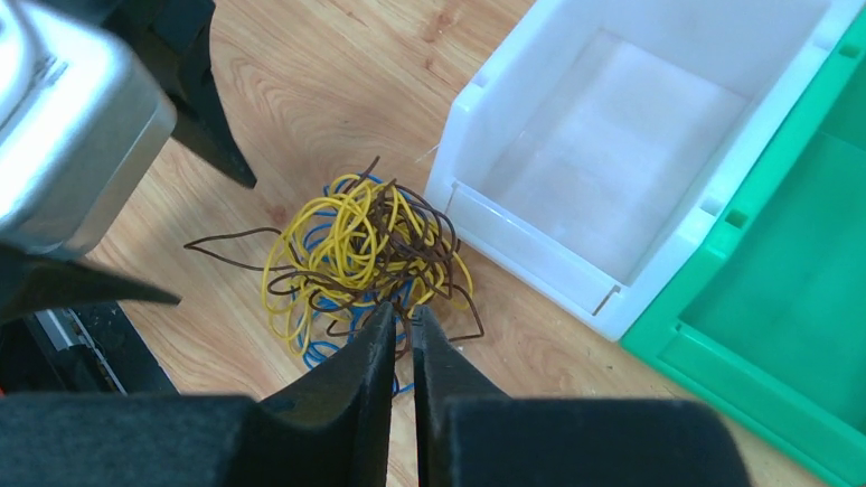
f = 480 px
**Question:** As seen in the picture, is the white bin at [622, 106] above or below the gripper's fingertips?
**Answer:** Above.

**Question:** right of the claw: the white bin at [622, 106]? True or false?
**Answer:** True.

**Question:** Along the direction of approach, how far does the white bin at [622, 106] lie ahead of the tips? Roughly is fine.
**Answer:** Approximately 17 cm.

